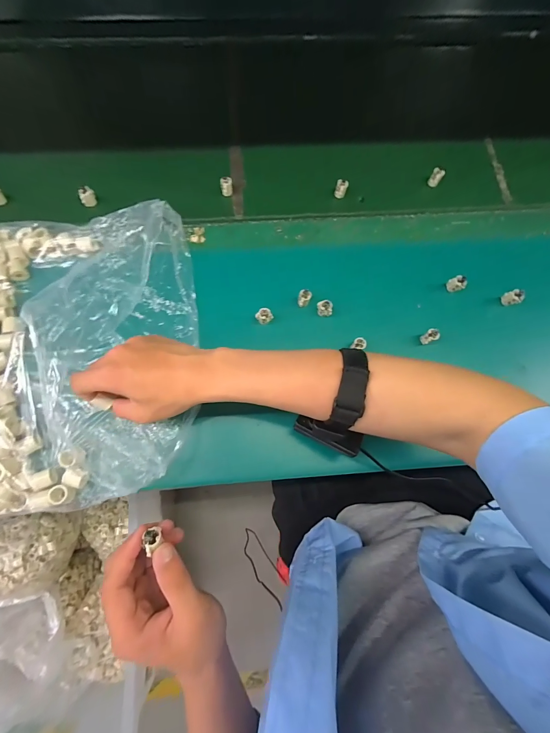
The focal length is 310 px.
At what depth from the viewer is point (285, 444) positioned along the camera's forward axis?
0.401 meters

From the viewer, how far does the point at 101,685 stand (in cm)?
72.6

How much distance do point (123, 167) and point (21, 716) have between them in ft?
3.483

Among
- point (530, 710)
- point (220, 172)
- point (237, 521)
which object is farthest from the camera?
point (237, 521)

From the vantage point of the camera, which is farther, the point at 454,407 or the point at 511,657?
the point at 454,407

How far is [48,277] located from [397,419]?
0.443 meters

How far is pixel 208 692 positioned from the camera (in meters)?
0.257

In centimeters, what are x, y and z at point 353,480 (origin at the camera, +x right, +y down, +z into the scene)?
(12.8, 18.7, 51.4)

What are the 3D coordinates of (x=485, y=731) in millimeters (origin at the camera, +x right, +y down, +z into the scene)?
(109, 190, 163)

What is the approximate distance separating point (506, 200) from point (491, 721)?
60.4cm

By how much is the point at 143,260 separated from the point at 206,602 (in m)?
0.357

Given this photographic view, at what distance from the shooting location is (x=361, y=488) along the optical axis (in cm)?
51.2

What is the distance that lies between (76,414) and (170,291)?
0.610 ft

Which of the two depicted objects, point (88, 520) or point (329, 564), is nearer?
point (329, 564)

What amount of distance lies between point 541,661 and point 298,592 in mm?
159

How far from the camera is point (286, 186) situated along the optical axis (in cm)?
76.4

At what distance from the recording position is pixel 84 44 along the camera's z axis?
54.5 cm

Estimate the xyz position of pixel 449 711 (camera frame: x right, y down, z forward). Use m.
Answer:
(0.102, 0.201, 0.183)

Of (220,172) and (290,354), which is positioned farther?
(220,172)

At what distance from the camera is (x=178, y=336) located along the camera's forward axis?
15.61 inches

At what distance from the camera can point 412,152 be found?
0.692 m

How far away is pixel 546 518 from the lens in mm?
191

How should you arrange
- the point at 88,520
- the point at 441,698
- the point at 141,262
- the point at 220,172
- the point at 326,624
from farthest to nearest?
the point at 88,520 → the point at 220,172 → the point at 141,262 → the point at 326,624 → the point at 441,698
